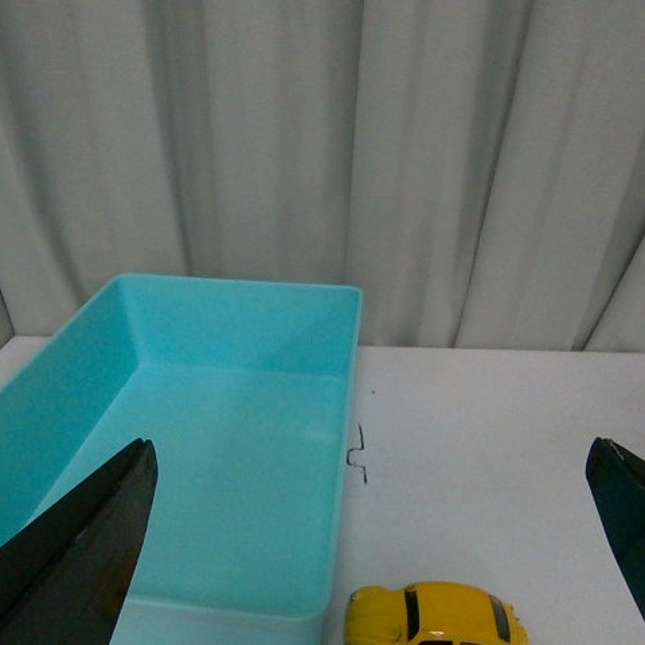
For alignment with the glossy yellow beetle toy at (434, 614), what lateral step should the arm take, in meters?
0.058 m to the right, more or less.
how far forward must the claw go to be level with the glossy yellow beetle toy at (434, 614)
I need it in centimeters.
Roughly 10.1 cm ahead of the tips.
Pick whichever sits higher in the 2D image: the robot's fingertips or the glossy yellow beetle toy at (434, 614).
In the 2D image, the robot's fingertips appear higher than the glossy yellow beetle toy at (434, 614).
